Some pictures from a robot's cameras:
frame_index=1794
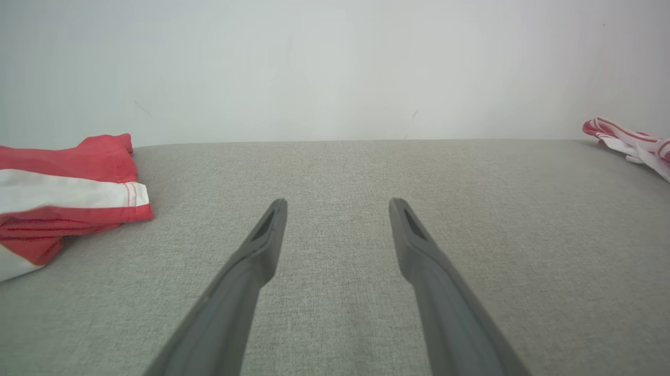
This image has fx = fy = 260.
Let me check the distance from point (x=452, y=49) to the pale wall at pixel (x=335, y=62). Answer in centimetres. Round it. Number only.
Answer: 24
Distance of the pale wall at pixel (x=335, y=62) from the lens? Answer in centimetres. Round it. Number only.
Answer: 50
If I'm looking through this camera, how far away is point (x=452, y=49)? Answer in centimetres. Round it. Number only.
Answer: 51
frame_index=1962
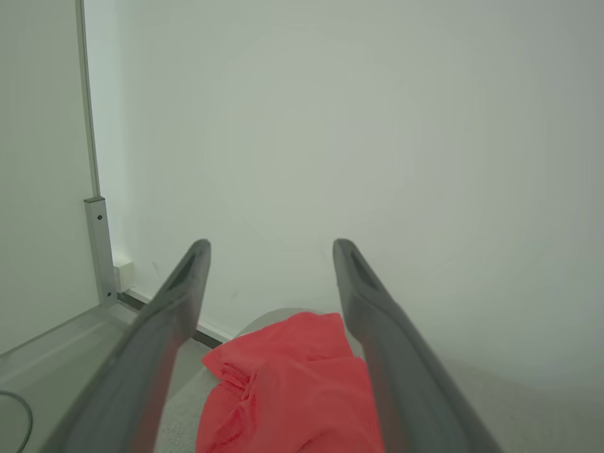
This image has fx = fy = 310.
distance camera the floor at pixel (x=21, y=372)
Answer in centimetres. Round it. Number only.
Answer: 61
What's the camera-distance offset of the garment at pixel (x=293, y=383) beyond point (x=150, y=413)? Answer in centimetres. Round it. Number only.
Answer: 16
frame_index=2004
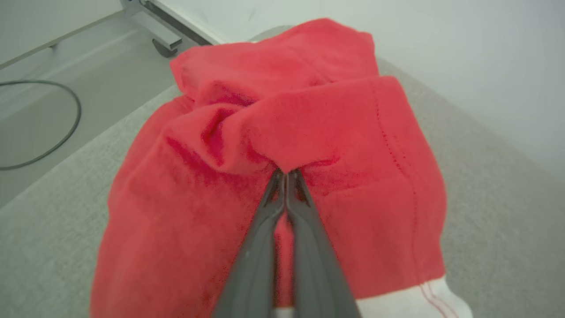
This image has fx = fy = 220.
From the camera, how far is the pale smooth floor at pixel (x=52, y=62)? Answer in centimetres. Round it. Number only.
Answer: 52
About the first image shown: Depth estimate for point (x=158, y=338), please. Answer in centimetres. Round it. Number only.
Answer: 15
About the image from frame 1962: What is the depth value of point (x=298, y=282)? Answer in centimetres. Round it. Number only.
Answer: 63
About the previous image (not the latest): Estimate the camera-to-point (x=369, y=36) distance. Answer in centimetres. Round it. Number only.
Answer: 50
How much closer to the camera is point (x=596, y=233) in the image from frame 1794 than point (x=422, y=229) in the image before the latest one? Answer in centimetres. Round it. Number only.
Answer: 29
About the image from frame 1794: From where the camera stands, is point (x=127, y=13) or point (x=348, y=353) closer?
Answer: point (x=348, y=353)
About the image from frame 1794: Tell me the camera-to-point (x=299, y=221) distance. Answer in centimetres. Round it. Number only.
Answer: 23
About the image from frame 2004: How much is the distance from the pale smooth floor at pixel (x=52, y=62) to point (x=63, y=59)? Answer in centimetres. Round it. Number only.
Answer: 3
